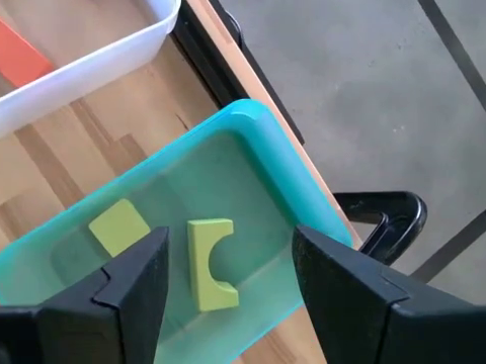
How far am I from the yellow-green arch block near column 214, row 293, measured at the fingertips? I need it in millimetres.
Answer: That's about 136mm.
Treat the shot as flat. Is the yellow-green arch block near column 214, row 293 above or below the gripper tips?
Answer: In the shot, the yellow-green arch block near column 214, row 293 is below the gripper tips.
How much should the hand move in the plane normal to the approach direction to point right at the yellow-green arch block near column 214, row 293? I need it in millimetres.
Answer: Move the gripper 3mm left and 99mm down.
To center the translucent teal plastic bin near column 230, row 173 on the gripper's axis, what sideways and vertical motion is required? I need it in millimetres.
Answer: Move the gripper 11mm right and 30mm down.
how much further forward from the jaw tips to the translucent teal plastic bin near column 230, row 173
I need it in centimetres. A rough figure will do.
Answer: Something like 16cm.
